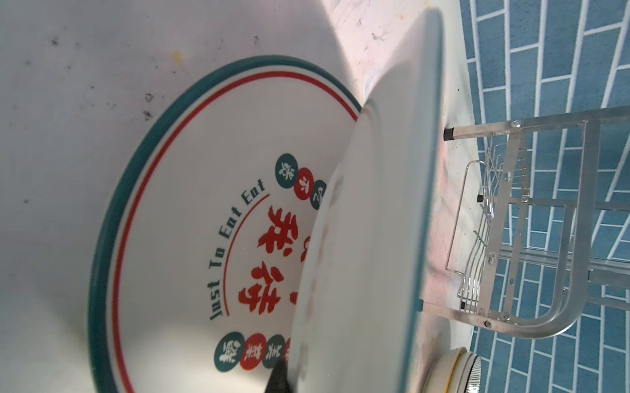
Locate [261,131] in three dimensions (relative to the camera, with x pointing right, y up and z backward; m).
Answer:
(-0.028, 0.031, -0.140)

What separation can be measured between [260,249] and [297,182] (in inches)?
1.74

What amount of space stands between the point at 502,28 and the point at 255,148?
1.570ft

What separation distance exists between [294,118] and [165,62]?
0.072m

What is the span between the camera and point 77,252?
0.082 m

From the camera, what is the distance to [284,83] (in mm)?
152

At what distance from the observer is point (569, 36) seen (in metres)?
0.407

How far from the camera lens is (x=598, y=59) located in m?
0.416

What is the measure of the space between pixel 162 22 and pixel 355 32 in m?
0.143

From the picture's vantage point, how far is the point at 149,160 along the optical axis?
9.9 cm

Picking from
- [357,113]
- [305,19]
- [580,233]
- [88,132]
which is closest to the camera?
[88,132]

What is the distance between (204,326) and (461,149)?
484mm

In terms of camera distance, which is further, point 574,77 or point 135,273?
point 574,77

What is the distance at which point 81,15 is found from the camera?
0.084 m

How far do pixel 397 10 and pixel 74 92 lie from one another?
257mm

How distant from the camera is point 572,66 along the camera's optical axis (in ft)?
1.424

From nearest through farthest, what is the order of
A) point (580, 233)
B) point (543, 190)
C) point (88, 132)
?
point (88, 132) → point (580, 233) → point (543, 190)

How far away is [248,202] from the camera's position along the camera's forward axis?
0.444ft

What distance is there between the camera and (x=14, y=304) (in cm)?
7.2

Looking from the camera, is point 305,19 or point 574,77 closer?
point 305,19

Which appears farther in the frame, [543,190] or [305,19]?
[543,190]

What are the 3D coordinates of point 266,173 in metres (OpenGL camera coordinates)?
(-0.027, 0.011, -0.144)

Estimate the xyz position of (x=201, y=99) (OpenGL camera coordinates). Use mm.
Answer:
(-49, 39, -114)
